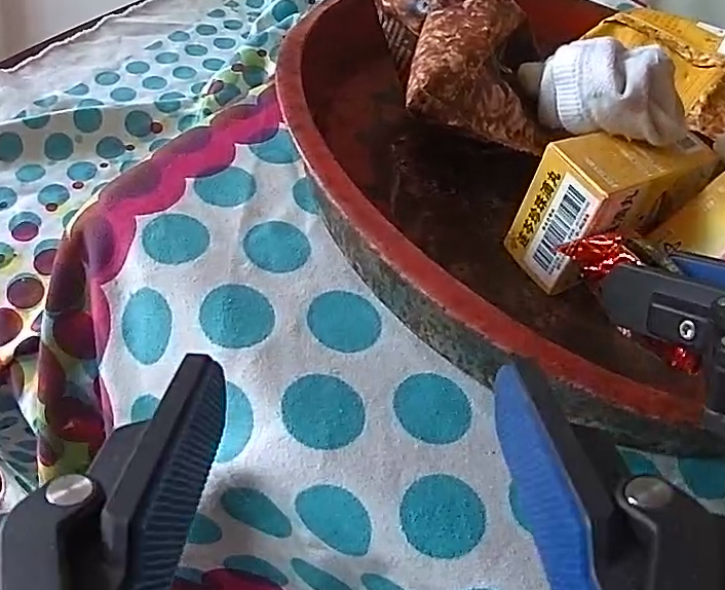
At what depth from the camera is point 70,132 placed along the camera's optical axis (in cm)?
45.8

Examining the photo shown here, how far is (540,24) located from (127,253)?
12.23 inches

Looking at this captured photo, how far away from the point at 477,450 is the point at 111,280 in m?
0.136

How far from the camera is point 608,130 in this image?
0.717 ft

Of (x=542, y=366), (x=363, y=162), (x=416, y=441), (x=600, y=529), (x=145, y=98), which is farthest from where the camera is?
(x=145, y=98)

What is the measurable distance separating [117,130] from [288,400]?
37.9cm

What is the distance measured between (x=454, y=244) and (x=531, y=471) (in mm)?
154

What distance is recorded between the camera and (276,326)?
20.3 centimetres

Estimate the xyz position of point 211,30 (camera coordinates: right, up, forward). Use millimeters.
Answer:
(-165, 281, 623)

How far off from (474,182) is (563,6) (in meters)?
0.193

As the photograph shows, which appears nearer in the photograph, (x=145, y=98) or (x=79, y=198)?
(x=79, y=198)

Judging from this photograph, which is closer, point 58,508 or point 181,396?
point 58,508

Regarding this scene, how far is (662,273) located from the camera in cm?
16.1

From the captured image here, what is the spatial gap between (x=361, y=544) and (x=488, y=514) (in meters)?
0.037

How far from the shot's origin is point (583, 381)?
6.27 inches

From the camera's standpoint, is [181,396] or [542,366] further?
[542,366]

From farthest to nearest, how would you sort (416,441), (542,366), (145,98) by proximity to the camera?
(145,98) → (416,441) → (542,366)

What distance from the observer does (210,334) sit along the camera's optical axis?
0.197m

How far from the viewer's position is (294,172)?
0.255 meters

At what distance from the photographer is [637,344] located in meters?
0.225

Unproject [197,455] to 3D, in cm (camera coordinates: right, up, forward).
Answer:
(-2.8, -2.8, 10.5)

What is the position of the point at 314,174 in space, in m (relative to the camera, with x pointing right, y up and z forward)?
(-0.015, 0.038, 0.196)

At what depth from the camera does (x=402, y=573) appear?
16.7 cm
